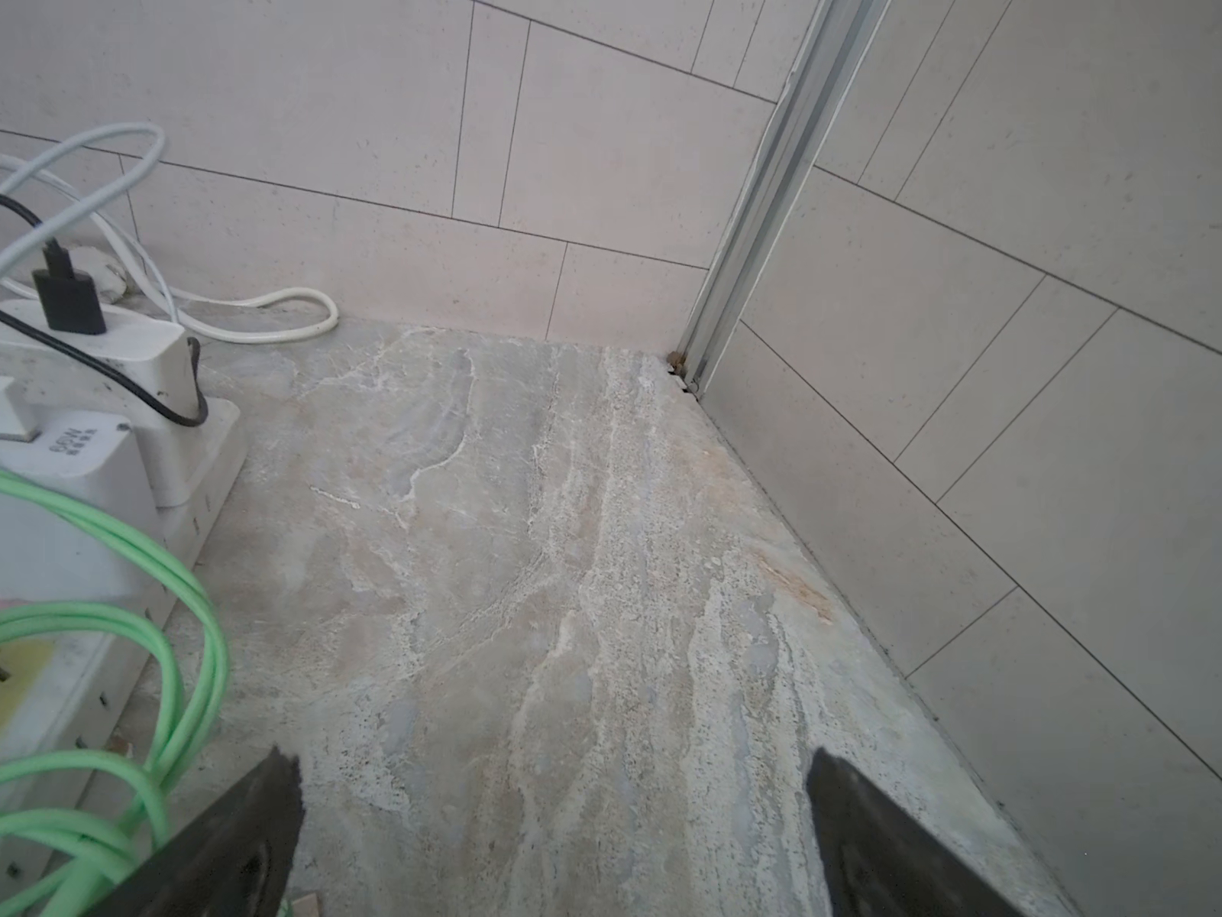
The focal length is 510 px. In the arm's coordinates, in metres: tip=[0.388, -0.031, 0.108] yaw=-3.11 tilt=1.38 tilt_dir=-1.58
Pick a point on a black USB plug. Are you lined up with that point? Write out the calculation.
Black USB plug: pixel (69, 299)
Going straight down, the gripper lands: below the image
Gap right in the image: about -0.155 m
Gap up in the image: about 0.123 m
Image right, in the arm's axes = (cos(yaw), sin(yaw)) = (cos(-3.11), sin(-3.11)) = (-1.000, -0.032)
Image up, in the arm's axes = (-sin(yaw), cos(yaw)) = (0.032, -1.000)
Move = gap right * image right + gap up * image up = -0.155 * (-1.000, -0.032) + 0.123 * (0.032, -1.000) = (0.159, -0.118) m
New position = tip + move = (0.388, -0.031) + (0.159, -0.118) = (0.547, -0.149) m
Length of the move = sqrt(0.159^2 + (-0.118)^2) = 0.198 m
Lined up (within 0.02 m)? 0.198 >= 0.02, so no
